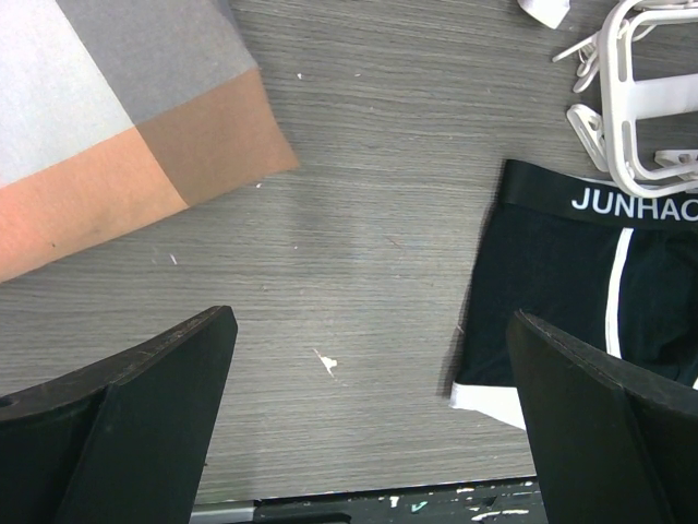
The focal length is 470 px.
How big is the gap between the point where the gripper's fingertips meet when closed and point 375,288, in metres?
0.175

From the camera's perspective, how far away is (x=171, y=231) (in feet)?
0.971

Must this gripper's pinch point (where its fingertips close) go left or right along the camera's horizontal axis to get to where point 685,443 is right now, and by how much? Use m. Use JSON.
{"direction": "right", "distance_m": 0.040}

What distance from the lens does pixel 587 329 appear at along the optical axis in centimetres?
35.4

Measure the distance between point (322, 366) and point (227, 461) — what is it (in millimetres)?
91

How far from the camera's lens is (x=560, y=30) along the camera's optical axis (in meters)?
0.322

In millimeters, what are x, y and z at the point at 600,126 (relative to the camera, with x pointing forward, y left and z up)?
(322, -178, 96)

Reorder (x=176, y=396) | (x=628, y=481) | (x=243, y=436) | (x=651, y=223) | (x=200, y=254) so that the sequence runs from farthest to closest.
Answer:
(x=651, y=223), (x=243, y=436), (x=200, y=254), (x=176, y=396), (x=628, y=481)

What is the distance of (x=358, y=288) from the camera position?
12.68 inches

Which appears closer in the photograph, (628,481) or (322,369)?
(628,481)

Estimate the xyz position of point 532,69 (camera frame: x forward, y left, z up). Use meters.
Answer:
(0.322, -0.129, 0.135)

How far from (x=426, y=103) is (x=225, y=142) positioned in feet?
0.450

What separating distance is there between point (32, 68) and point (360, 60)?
177 mm

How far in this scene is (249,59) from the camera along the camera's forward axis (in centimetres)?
25.5

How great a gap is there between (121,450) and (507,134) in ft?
1.016

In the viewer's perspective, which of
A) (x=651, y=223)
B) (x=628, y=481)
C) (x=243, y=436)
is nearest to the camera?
(x=628, y=481)

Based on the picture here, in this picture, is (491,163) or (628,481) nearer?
(628,481)

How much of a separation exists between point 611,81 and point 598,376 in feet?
0.935

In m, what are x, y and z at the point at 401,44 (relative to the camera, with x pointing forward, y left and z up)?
(0.304, -0.035, 0.141)

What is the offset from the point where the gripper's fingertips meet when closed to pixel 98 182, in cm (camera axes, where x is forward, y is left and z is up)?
(9.6, 13.3, 5.9)

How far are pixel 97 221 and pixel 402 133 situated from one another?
7.44 inches

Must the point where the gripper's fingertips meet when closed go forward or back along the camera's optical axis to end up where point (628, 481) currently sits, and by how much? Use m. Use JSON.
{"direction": "back", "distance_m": 0.074}

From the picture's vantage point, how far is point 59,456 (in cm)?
7.0

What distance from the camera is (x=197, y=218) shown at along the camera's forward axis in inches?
11.72

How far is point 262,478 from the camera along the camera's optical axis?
12.96 inches

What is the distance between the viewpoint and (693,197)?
0.355 meters
